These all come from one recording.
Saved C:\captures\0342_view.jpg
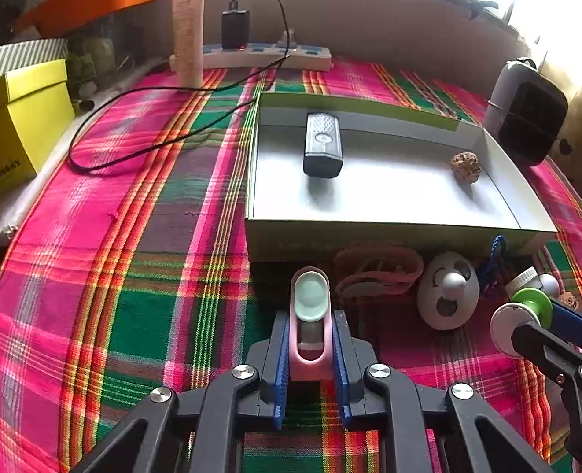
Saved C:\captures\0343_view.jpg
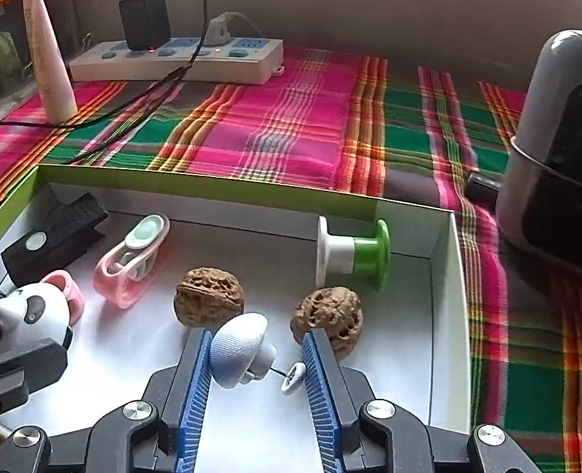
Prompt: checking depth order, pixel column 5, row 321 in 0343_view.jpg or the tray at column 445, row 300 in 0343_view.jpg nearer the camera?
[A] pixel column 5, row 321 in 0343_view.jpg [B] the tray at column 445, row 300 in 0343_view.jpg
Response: [A] pixel column 5, row 321 in 0343_view.jpg

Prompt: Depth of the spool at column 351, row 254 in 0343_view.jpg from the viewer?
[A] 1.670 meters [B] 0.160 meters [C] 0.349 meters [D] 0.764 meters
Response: [B] 0.160 meters

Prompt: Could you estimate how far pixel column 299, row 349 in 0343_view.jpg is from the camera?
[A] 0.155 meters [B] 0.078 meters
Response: [A] 0.155 meters

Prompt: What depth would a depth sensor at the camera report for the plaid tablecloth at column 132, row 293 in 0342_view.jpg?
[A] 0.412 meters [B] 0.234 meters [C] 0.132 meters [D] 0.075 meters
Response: [C] 0.132 meters

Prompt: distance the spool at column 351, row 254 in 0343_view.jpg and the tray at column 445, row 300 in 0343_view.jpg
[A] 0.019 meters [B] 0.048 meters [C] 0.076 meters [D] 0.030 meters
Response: [B] 0.048 meters

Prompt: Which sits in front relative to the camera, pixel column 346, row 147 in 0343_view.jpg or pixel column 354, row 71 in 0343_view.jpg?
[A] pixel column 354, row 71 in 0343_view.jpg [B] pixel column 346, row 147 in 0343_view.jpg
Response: [B] pixel column 346, row 147 in 0343_view.jpg

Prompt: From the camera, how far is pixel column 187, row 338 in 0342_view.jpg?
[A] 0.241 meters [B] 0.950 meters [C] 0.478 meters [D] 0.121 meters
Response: [D] 0.121 meters

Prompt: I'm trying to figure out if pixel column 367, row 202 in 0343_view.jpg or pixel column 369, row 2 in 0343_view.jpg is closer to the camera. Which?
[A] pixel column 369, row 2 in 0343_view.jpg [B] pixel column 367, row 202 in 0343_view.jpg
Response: [B] pixel column 367, row 202 in 0343_view.jpg

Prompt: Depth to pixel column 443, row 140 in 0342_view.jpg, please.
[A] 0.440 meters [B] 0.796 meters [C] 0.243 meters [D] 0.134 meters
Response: [C] 0.243 meters

